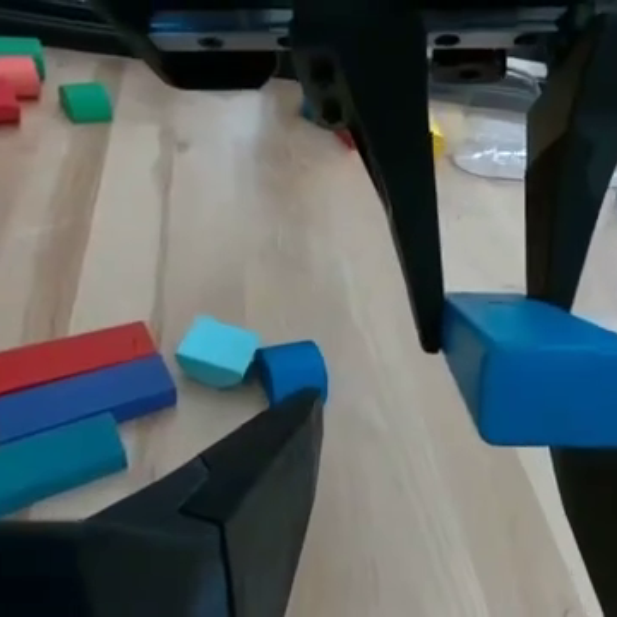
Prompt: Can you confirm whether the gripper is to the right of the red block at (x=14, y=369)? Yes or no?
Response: yes

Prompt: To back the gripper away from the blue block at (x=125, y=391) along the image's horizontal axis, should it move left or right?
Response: right

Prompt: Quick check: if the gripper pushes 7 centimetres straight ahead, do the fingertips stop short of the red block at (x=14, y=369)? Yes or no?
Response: yes

